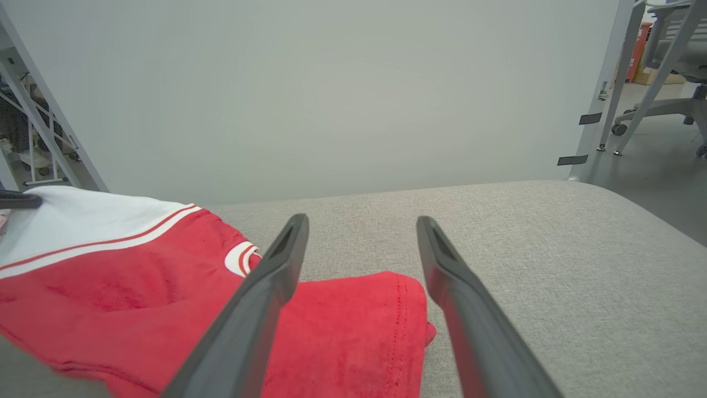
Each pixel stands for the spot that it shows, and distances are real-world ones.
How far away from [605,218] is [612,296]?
0.14 metres

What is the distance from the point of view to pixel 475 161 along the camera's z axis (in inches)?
24.04

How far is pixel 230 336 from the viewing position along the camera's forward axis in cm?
6.1

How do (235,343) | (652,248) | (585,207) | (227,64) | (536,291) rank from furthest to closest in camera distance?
(227,64), (585,207), (652,248), (536,291), (235,343)

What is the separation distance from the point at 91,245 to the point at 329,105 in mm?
447

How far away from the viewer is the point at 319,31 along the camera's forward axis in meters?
0.49

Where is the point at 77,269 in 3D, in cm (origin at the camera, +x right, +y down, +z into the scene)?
(-21.2, 5.5, 20.0)

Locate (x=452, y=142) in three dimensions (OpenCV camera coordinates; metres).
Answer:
(0.220, -0.121, 0.590)

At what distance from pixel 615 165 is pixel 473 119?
3.614ft

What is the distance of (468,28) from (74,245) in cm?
61.7

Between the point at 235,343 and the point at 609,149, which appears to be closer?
the point at 235,343

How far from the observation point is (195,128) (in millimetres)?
603

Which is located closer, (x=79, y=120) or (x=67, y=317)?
(x=67, y=317)

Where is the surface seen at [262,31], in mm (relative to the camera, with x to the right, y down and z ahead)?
(-167, -309, 496)

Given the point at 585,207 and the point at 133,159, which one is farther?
the point at 133,159

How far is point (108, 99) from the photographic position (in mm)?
579

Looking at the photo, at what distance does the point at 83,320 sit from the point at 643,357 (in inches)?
14.86

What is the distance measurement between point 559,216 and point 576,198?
6.6cm

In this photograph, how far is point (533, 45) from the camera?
48.6 centimetres

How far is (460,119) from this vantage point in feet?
1.85

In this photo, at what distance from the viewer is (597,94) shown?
525 mm

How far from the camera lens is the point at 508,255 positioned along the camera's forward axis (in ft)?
0.85

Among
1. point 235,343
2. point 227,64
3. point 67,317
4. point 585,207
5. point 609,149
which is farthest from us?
point 609,149
